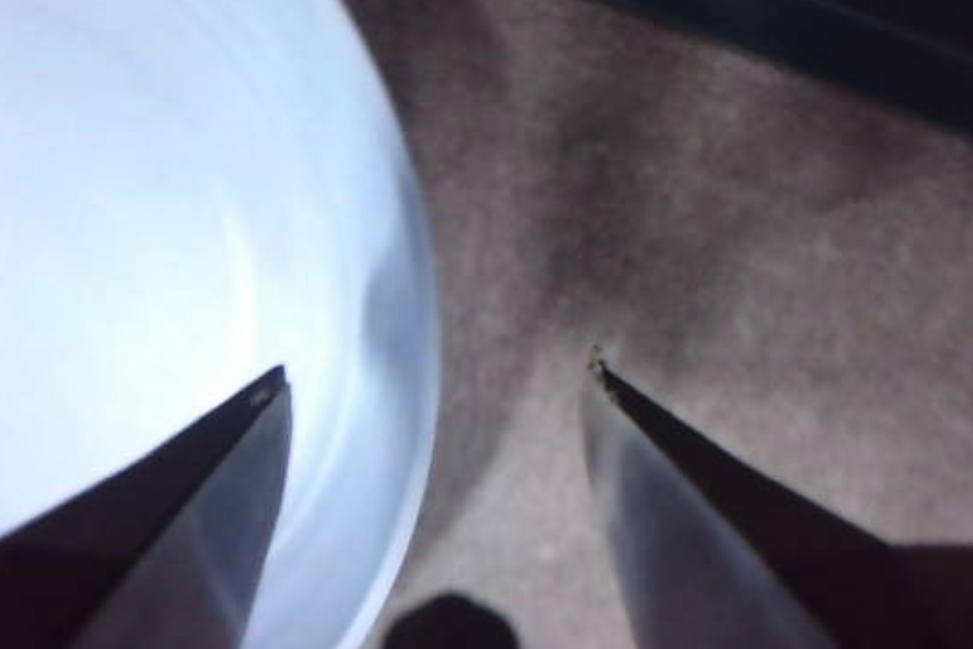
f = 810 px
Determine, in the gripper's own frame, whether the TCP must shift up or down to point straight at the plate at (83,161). up
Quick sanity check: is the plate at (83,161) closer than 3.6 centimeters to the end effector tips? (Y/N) N
